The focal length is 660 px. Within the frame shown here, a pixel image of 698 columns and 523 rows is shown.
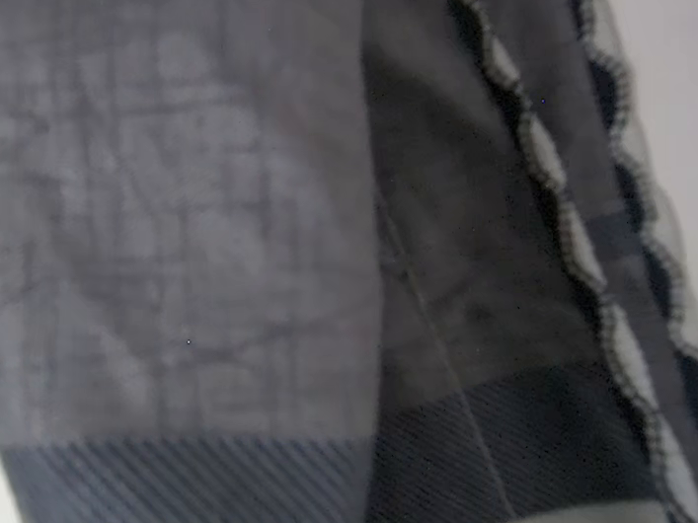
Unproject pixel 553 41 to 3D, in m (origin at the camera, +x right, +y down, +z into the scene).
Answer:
(0.035, -0.037, 0.139)

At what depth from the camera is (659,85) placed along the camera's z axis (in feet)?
0.455

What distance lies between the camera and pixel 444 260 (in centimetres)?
14.0

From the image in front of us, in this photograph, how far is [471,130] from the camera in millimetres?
142

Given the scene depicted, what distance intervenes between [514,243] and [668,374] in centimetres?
3.2

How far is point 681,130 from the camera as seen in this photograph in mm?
138

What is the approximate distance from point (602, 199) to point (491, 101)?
2.6 cm

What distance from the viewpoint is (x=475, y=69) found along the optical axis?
143mm

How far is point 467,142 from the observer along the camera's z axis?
0.463 feet

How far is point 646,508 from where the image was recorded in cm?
13.8

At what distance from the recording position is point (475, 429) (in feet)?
0.454

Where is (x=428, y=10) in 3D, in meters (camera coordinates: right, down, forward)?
(0.014, -0.046, 0.143)

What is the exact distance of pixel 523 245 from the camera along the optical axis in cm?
14.3

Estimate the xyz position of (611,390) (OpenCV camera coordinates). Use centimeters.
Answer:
(4.5, 2.3, 14.2)
